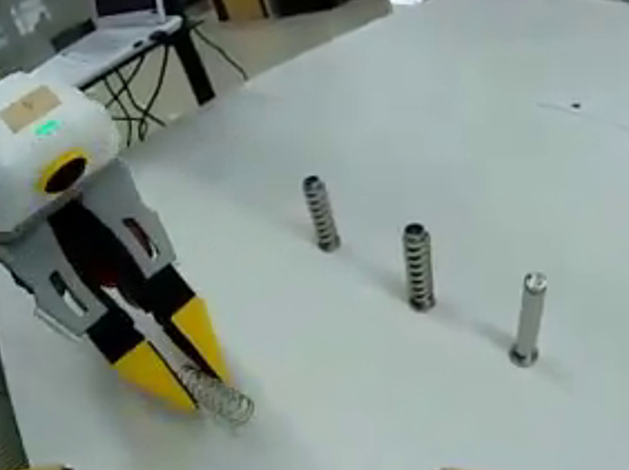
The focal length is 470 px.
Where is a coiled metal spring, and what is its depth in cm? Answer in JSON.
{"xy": [208, 390], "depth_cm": 23.5}
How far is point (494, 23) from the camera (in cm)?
64.1
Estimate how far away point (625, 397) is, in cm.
18.0
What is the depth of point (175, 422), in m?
0.274
